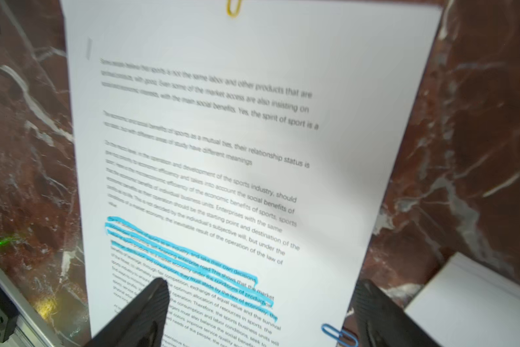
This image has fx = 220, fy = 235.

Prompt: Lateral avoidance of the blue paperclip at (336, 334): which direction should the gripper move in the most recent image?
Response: Left

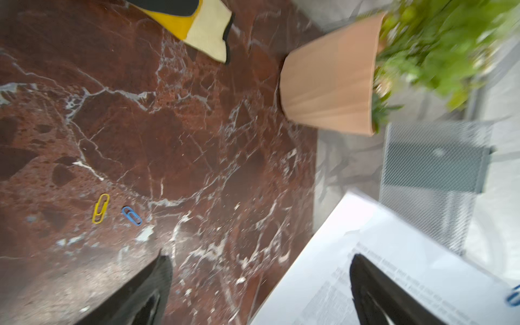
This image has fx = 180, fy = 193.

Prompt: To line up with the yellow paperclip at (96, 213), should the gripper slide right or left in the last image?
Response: Left

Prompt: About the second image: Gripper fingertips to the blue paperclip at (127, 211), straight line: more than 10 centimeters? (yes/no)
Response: Yes

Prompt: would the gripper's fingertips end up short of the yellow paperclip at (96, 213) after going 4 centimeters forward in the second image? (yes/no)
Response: Yes

